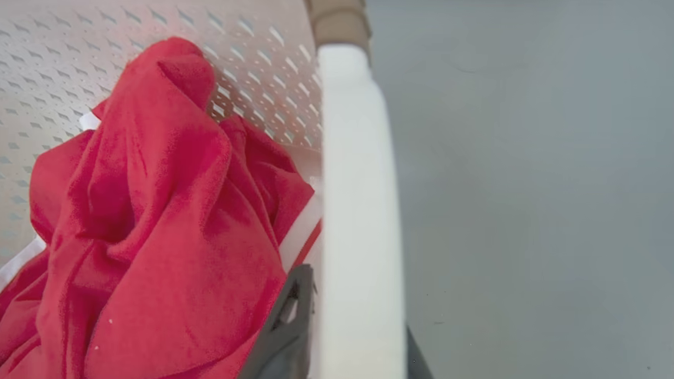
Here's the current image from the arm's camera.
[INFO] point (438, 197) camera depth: 18.7 centimeters
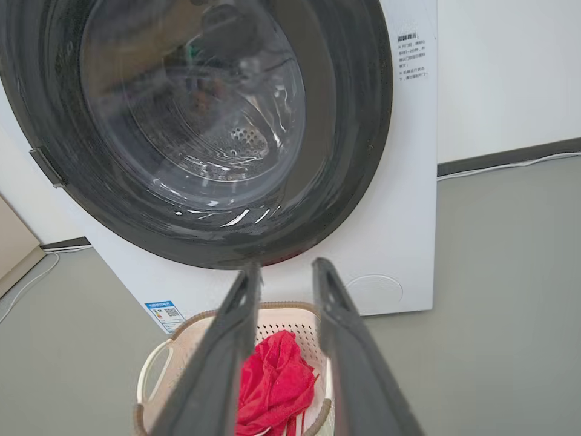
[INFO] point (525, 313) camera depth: 50.8 centimeters
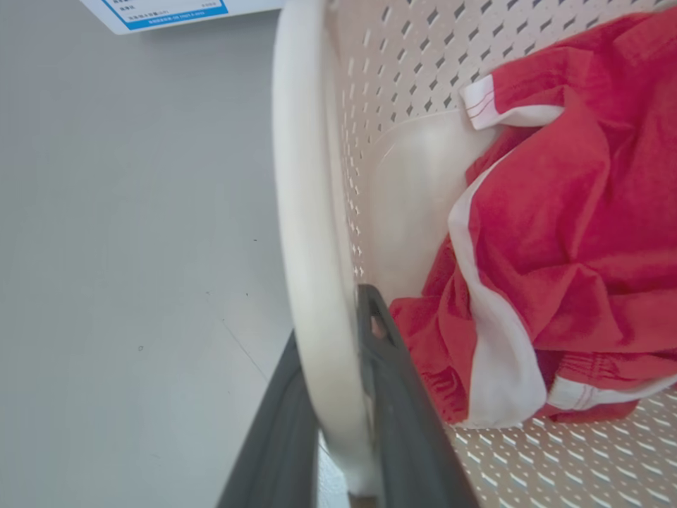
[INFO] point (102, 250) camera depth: 22.6 centimeters
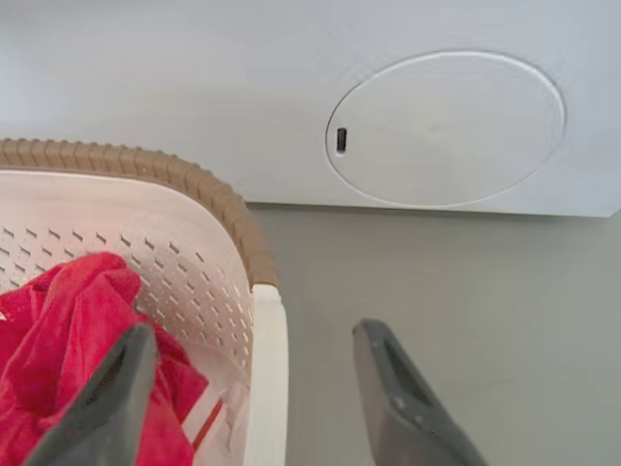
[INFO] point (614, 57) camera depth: 19.5 centimeters
